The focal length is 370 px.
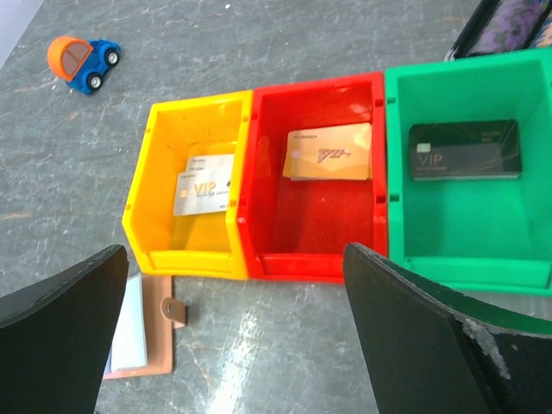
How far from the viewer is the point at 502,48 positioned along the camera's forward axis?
0.349m

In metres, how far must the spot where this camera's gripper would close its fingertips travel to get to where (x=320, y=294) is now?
0.221

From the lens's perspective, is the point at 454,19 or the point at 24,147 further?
the point at 24,147

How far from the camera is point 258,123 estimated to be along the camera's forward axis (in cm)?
34.9

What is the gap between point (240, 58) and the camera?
0.499m

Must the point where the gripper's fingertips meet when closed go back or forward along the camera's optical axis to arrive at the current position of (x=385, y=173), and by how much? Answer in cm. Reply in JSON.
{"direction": "forward", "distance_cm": 15.1}

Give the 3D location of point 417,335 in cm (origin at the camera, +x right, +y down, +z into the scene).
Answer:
(3.3, 3.1, 9.2)

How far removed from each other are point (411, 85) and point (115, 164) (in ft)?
1.223

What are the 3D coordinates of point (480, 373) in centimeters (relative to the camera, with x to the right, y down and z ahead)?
(3.6, 3.0, 7.0)

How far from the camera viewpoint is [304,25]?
0.489 m

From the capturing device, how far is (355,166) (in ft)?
1.226

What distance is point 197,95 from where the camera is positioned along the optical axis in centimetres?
49.5

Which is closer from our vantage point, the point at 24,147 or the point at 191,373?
the point at 191,373

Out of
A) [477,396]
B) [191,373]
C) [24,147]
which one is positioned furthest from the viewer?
[24,147]

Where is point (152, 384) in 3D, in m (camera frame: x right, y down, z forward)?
(-0.124, 0.178, 0.361)

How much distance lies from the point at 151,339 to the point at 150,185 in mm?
160

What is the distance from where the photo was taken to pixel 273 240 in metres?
0.380

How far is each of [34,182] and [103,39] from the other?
0.252m

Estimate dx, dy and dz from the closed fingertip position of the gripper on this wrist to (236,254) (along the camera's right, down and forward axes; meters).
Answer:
(-0.019, 0.025, 0.185)

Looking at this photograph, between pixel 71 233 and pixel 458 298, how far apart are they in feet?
1.591

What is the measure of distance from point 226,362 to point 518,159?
0.315 metres

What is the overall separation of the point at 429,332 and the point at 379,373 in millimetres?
38

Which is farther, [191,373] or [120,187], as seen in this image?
[120,187]

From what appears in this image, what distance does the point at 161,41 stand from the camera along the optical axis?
0.559 metres

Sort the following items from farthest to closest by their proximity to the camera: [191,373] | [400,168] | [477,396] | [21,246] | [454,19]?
[21,246] → [454,19] → [191,373] → [400,168] → [477,396]

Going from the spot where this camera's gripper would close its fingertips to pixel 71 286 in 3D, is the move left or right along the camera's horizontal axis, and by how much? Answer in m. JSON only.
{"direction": "left", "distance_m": 0.038}

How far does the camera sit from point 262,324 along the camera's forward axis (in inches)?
14.00
